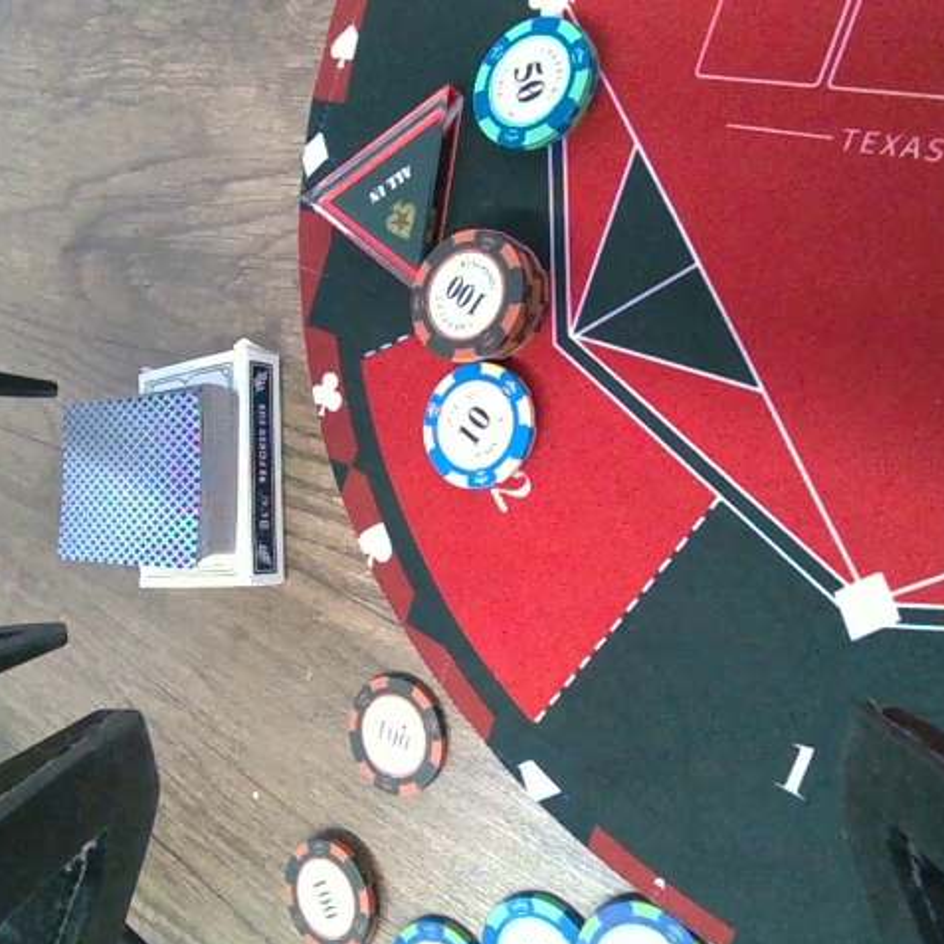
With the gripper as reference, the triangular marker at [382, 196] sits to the left.
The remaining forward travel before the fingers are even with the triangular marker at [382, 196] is 21.5 cm.
